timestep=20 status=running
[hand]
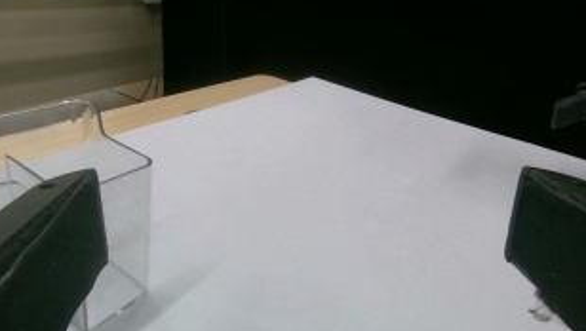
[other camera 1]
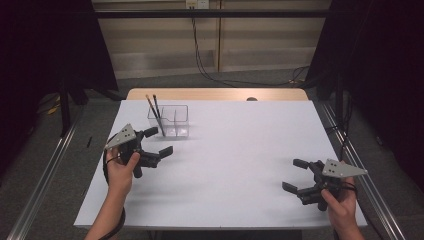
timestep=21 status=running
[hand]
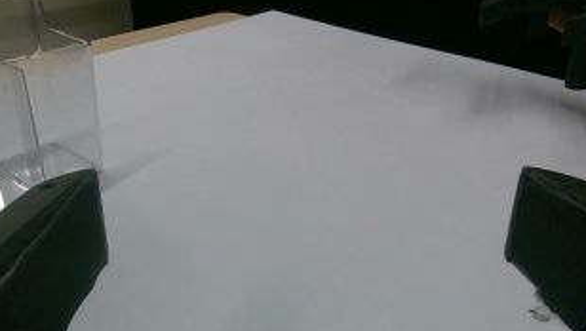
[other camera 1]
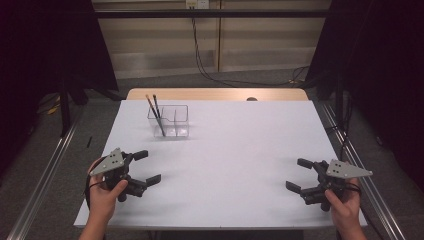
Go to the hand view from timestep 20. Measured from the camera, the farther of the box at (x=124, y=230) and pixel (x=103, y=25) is pixel (x=103, y=25).
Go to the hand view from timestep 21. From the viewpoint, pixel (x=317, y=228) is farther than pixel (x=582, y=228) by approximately 18 cm.
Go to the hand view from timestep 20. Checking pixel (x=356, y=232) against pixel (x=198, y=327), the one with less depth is pixel (x=198, y=327).
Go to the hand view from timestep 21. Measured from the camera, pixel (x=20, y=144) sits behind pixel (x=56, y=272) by 14 cm.
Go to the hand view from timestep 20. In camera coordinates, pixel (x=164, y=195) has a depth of 33 cm.
